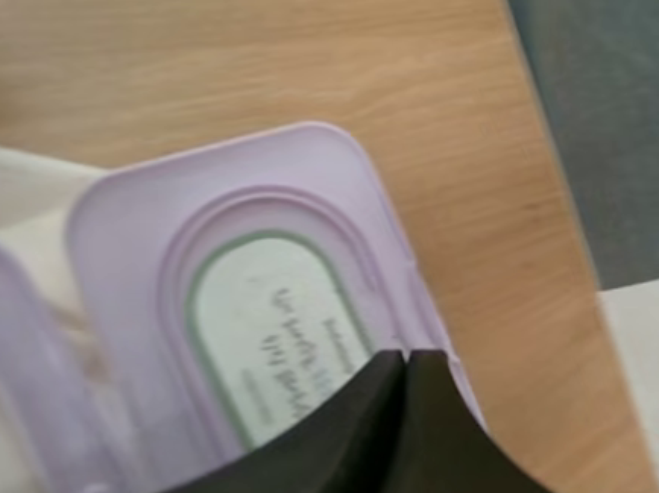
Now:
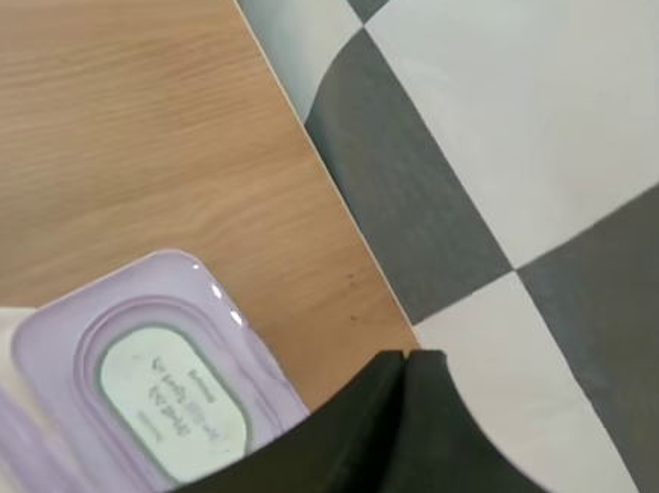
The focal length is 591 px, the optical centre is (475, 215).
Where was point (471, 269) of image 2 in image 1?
out of view
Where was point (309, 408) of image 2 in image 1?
[455, 377]
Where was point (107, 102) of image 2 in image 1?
out of view
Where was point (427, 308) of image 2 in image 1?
[632, 273]
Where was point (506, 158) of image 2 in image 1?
out of view
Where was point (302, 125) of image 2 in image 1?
out of view
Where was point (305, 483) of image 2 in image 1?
on the gripper
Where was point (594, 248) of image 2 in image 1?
out of view
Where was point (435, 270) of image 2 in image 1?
[656, 221]
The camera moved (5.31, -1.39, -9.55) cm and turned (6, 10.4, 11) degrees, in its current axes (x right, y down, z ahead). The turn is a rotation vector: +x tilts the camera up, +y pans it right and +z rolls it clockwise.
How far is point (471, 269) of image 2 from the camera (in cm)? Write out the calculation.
Same point in image 1: out of view, so can't triangulate
Depth by eye ≈ 32.0 cm
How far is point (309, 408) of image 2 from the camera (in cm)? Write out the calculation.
Same point in image 1: (455, 377)
Lens distortion: small
With the camera's turn undone = (455, 377) rotated by (-6, -10.4, -11) degrees = (383, 461)
Disparity in x = 383 - 309 = 74 px
Pixels from centre = 383 - 475 = -92 px
Depth = (focal length * move right - pixels from centre * move ahead) / disparity = (591 * 5.31 - (-92) * (-9.55)) / 74 = (3138.21 - 878.6) / 74 = 2259.61 / 74 = 30.5 cm
